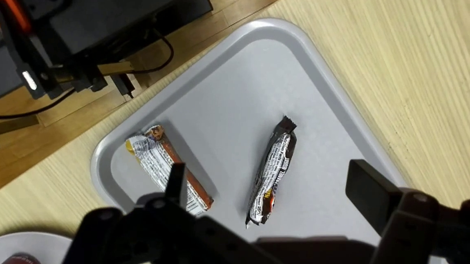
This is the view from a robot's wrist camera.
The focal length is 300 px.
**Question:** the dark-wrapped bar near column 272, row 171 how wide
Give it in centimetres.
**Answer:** About 2.8cm

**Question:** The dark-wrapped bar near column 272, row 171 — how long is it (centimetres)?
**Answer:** About 13.0cm

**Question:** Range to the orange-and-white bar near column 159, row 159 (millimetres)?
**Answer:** About 341mm

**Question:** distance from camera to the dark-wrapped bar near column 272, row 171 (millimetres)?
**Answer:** About 344mm

